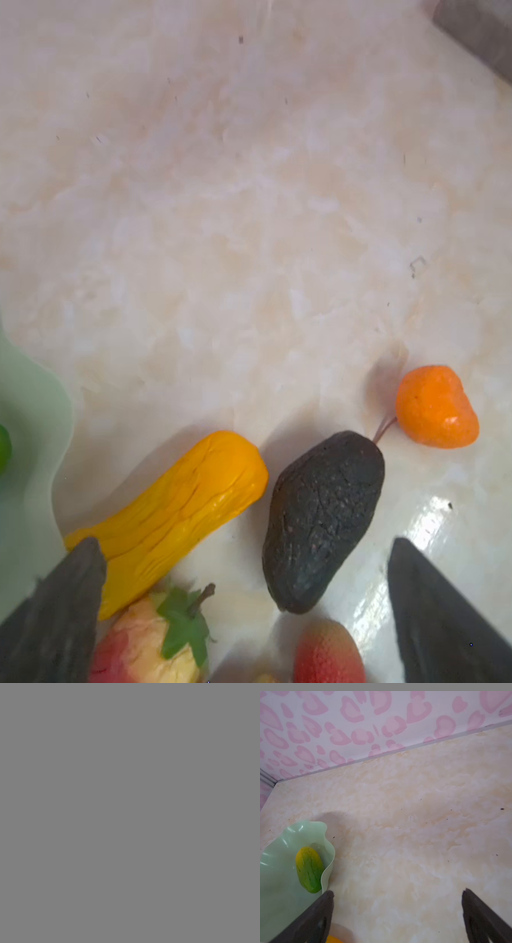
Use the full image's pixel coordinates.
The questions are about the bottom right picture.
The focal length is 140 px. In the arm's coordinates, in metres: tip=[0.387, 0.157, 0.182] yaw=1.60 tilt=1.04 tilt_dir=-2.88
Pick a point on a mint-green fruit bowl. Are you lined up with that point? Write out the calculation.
Mint-green fruit bowl: at (268, 887)
Where the gripper would land if it went straight down: (433, 901)
Gap right in the image ≈ -0.356 m
Gap up in the image ≈ 0.028 m
Image right, in the arm's axes = (cos(yaw), sin(yaw)) = (cos(1.60), sin(1.60)) = (-0.029, 1.000)
Image up, in the arm's axes = (-sin(yaw), cos(yaw)) = (-1.000, -0.029)
Move = gap right · image right + gap up · image up = -0.356 · (-0.029, 1.000) + 0.028 · (-1.000, -0.029) = (-0.018, -0.357) m
Goal = tip + move = (0.387, 0.157) + (-0.018, -0.357) = (0.369, -0.200) m
Distance to move = √((-0.018)² + (-0.357)²) = 0.357 m
Lined up (within 0.02 m)? 0.357 ≥ 0.02, so no
